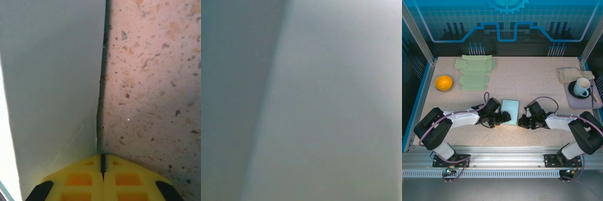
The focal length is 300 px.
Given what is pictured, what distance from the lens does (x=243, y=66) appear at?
0.202 ft

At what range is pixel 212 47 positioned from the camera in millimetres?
70

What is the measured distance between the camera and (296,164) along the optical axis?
0.07 m

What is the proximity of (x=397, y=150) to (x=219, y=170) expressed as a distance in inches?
1.92

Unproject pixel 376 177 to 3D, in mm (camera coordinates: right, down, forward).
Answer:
(20, 21, 83)

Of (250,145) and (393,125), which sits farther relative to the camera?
(393,125)

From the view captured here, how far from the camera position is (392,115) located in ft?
0.26

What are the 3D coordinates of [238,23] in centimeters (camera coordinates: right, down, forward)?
(-1.3, -1.6, 6.4)

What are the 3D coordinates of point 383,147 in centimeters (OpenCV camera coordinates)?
(2.1, 1.3, 8.1)

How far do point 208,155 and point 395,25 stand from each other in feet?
0.17

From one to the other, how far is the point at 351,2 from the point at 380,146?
1.47 inches

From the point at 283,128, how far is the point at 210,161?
20mm

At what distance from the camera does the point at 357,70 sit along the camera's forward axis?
0.07 metres

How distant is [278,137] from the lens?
6.1 centimetres

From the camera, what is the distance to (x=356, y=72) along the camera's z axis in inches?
2.72

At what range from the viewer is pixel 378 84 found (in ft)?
0.24

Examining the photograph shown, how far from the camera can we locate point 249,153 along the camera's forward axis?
0.06 meters
